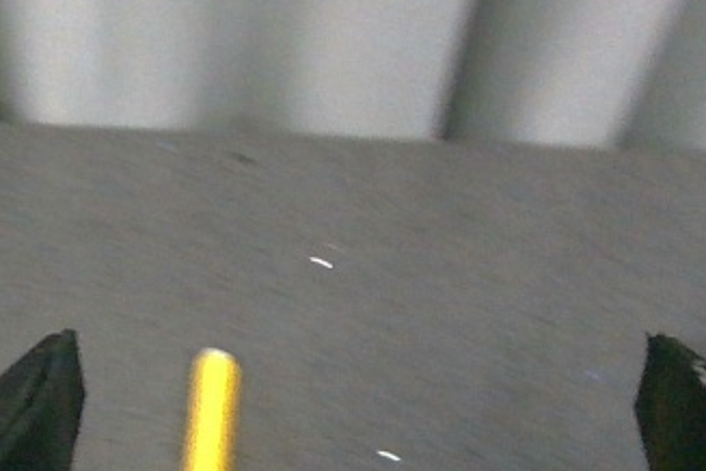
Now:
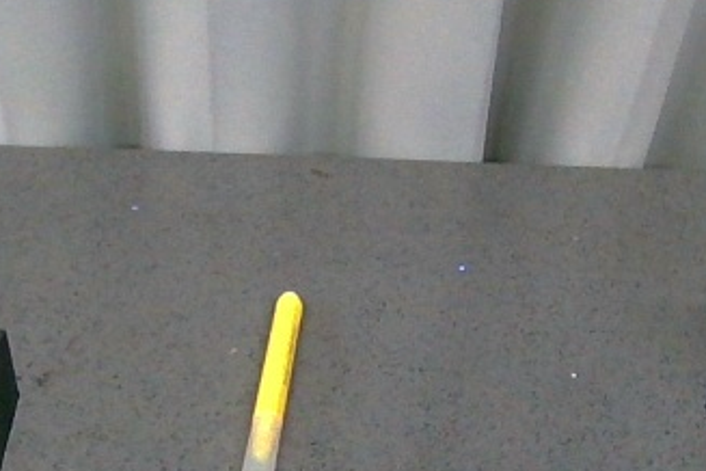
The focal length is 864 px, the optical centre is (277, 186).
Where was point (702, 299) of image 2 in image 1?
[704, 330]
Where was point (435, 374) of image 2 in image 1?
[408, 463]
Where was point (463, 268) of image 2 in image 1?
[427, 297]
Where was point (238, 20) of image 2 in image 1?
out of view
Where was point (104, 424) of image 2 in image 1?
out of view
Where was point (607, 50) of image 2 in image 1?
[595, 14]
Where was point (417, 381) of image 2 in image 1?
out of view
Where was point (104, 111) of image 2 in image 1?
out of view
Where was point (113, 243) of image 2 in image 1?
out of view
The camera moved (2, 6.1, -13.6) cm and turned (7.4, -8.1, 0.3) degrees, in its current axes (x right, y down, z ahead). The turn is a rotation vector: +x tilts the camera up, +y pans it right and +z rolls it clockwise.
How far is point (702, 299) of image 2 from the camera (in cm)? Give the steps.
Match in image 1: (704, 330)
Lens distortion: small
With the camera's turn undone = (704, 330) rotated by (-7.4, 8.1, -0.3) degrees = (887, 464)
Parallax in x = 887 - 702 = 185 px
Pixels from centre = 887 - 277 = 610 px
Depth = (focal length * move right - pixels from centre * move ahead) / parallax = (864 * 2 - 610 * (-13.6)) / 185 = (1728 - (-8296)) / 185 = 10024 / 185 = 54.2 cm
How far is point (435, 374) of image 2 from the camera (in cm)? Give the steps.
Match in image 1: (408, 463)
Lens distortion: small
With the camera's turn undone = (408, 463) rotated by (-7.4, 8.1, -0.3) degrees = (549, 603)
Parallax in y = 603 - 374 = 229 px
Pixels from centre = 603 - 186 = 417 px
Depth = (focal length * move down - pixels from centre * move ahead) / parallax = (864 * 6.1 - 417 * (-13.6)) / 229 = (5270.4 - (-5671.2)) / 229 = 10941.6 / 229 = 47.8 cm
